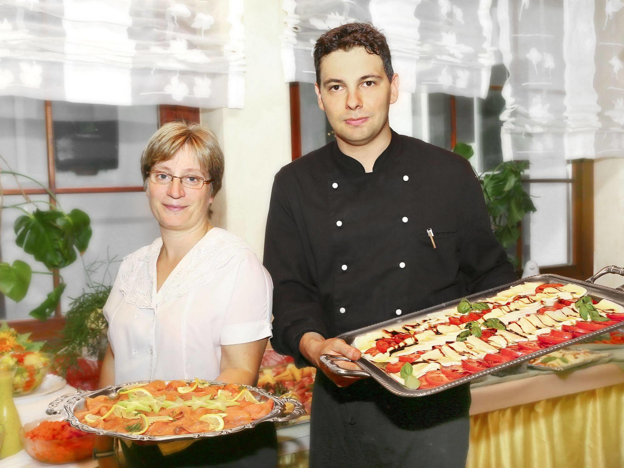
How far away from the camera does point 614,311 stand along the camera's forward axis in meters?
1.62

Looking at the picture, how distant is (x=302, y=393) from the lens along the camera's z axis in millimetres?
2275

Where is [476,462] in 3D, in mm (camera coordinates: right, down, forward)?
(641, 893, 2391)

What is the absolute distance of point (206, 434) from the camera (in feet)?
3.58

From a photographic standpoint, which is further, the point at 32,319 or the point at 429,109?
the point at 429,109

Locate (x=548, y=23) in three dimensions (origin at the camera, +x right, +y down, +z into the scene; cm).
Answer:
(148, -131, 382)

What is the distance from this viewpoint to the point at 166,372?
1.66 m

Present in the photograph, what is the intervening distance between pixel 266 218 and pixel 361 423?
1439 millimetres

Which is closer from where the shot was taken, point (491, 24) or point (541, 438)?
point (541, 438)

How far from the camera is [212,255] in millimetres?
1709

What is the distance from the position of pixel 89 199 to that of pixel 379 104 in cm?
160

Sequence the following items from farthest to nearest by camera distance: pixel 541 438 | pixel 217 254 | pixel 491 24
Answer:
pixel 491 24 > pixel 541 438 > pixel 217 254

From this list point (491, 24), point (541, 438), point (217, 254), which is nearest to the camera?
point (217, 254)

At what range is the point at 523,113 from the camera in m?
3.72

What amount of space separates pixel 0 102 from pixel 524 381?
2448 millimetres

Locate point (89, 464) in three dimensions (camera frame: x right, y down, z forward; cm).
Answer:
(-60, 62, 164)

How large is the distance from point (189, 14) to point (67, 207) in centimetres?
99

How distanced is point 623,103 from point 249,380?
3.39 metres

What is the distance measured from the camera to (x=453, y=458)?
163cm

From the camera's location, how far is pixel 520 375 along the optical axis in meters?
2.50

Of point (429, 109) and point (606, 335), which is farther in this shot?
point (429, 109)

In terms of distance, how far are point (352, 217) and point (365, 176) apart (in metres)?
0.13

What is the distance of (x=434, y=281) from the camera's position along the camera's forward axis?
178 cm
